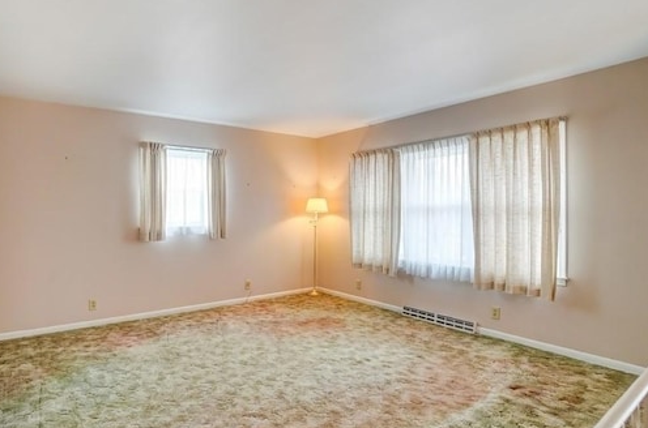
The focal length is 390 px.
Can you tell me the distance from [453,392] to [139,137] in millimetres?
4190

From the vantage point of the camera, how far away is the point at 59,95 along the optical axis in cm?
379

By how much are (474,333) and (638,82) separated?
8.60 feet

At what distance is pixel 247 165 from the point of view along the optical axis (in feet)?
17.9

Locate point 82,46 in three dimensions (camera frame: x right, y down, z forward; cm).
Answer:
(-174, -121, 273)

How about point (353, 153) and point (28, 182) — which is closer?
point (28, 182)

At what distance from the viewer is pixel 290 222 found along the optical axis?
19.5 feet

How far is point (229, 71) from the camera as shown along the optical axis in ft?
10.8

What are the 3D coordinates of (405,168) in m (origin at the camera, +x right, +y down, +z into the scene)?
(0.99, -0.55, 4.92)

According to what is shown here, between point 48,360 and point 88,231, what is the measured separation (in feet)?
4.91

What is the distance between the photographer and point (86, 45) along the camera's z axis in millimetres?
2709

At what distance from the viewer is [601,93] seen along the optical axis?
3496mm

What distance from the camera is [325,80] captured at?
361 centimetres

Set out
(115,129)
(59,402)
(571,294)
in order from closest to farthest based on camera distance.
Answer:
(59,402)
(571,294)
(115,129)

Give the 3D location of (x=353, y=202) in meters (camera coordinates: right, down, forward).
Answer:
(0.40, -0.15, 5.54)

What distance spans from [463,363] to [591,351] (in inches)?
43.5

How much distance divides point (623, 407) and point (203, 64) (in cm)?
322

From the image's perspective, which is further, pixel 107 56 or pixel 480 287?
pixel 480 287

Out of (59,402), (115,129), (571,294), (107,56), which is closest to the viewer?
(59,402)

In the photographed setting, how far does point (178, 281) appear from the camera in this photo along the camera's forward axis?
4.81 meters

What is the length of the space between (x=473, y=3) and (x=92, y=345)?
4.14m

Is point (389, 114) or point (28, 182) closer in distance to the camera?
point (28, 182)

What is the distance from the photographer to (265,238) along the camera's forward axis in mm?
5661
